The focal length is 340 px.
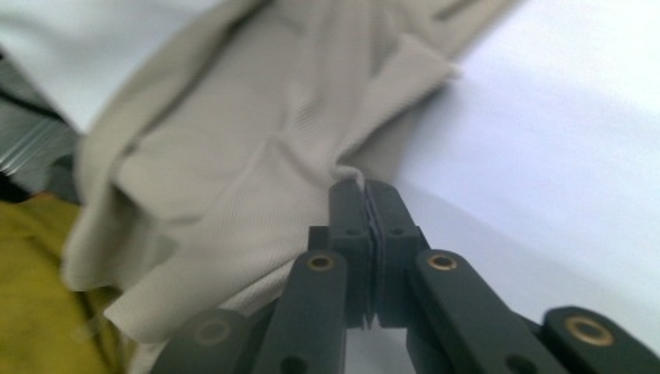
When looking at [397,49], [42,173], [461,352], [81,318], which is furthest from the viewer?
[42,173]

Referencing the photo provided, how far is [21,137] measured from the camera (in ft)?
3.741

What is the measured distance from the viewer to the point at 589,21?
0.139 m

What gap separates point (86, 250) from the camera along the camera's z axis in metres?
0.146

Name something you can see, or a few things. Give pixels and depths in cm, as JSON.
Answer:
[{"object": "yellow garment", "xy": [31, 287], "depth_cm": 20.8}, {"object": "beige fabric", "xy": [257, 156], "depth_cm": 13.6}]

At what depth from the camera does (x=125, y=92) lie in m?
0.148

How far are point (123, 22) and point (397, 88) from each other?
16.3cm

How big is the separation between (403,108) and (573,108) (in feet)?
0.213

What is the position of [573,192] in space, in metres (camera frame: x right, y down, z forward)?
(0.081, 0.002, 0.112)

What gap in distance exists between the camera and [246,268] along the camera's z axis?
4.24 inches

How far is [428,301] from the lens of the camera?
0.061 meters

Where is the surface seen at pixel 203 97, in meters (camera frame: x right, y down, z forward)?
(-0.057, -0.040, 0.153)

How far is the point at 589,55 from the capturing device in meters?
0.133

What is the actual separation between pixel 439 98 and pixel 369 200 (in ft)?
0.180

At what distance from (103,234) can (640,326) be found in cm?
19.4

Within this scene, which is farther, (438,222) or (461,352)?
(438,222)

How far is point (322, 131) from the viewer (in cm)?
12.6
